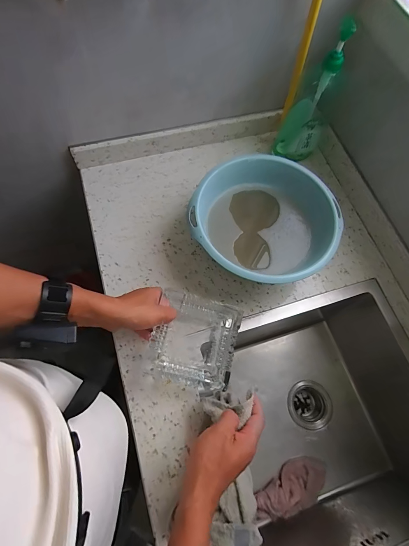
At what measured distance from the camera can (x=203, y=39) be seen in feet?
1.73

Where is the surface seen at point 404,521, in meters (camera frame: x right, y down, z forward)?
(0.341, 0.422, 0.493)

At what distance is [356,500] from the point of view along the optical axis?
614mm

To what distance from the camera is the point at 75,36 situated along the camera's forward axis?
0.45 m

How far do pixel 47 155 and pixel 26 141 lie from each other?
0.04 m

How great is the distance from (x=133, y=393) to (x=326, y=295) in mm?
421

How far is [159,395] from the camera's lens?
1.665 feet

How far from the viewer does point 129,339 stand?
21.13 inches

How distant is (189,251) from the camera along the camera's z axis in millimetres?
612

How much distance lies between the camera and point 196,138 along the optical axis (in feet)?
2.34

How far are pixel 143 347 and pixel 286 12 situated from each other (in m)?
0.66

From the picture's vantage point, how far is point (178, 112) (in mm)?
645

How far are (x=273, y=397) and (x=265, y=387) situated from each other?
0.097ft

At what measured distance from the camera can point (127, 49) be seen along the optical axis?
496 mm

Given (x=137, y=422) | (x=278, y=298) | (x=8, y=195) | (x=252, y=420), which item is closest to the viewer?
(x=252, y=420)

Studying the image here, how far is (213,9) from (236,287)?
0.48 meters

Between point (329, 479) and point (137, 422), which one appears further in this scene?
point (329, 479)

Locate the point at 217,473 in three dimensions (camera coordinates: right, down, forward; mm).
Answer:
(16, 238, 344)

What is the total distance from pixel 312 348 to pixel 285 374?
0.11m

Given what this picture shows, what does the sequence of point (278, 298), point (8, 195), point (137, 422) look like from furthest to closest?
point (8, 195), point (278, 298), point (137, 422)

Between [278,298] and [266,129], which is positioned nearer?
[278,298]

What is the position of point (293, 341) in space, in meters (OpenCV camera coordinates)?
(0.238, 0.183, 0.769)

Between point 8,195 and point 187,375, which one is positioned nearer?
point 187,375
